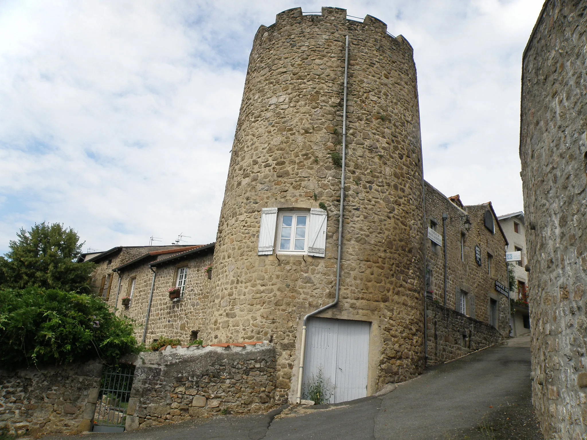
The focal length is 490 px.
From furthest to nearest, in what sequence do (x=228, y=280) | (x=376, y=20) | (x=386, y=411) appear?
1. (x=376, y=20)
2. (x=228, y=280)
3. (x=386, y=411)

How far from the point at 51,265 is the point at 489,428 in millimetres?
23628

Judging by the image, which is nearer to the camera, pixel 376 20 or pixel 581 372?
pixel 581 372

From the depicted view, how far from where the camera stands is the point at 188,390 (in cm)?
849

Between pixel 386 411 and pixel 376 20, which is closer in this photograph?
pixel 386 411

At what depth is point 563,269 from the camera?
4941 millimetres

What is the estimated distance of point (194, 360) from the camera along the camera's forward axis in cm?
868

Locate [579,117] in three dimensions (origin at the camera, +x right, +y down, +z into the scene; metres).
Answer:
(2.70, -0.97, 4.66)

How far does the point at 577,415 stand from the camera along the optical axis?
4.40 meters

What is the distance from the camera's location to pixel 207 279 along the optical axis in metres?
15.0

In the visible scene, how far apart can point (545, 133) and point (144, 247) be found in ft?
77.9

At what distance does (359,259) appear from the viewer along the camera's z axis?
10039 mm

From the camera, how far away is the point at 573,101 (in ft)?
15.9

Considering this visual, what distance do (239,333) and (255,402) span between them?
4.88 ft

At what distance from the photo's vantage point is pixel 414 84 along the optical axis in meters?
12.8

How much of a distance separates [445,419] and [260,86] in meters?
8.24

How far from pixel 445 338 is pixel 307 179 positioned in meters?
6.52

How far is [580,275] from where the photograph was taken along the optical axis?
4473 mm

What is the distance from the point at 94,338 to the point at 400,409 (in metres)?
5.36

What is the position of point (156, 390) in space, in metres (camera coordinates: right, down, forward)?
(-2.34, 2.93, 8.47)

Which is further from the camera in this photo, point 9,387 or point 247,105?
point 247,105

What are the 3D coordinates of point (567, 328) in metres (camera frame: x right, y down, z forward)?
(2.64, 1.05, 4.77)

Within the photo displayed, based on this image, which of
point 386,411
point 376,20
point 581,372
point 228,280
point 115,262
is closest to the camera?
point 581,372
